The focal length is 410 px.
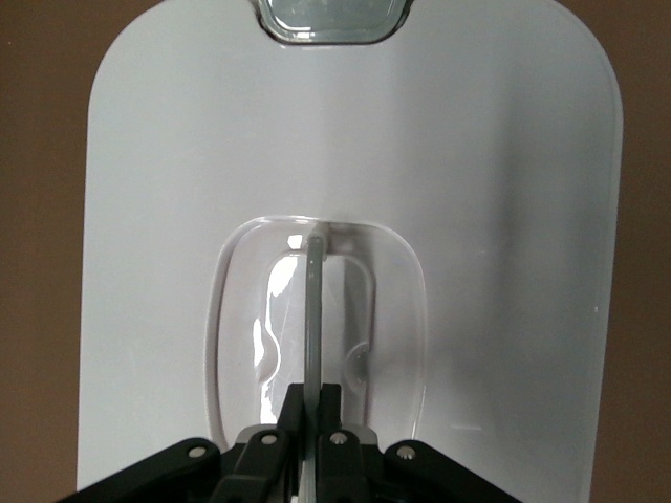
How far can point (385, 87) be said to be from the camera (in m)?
0.17

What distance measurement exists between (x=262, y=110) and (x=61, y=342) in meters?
0.32

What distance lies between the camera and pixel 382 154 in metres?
0.16

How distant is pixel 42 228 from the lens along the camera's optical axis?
1.199 feet

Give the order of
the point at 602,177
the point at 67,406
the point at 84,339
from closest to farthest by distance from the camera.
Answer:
the point at 602,177
the point at 84,339
the point at 67,406

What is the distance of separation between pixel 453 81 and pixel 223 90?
100 millimetres

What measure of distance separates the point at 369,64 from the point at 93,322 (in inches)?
6.67

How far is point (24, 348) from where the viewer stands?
1.245 feet

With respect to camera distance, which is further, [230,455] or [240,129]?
[240,129]

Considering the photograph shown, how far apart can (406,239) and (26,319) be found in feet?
1.28

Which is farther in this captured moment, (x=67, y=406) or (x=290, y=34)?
(x=67, y=406)

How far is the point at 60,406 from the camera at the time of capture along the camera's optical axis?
37.3 cm

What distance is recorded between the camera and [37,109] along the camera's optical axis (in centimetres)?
36.6

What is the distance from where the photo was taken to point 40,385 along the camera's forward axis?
1.237 feet

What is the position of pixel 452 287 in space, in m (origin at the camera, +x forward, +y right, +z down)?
(0.162, 0.045, 0.013)

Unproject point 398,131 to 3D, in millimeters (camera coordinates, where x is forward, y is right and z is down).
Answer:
(162, 24, -50)

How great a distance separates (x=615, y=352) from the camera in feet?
0.63
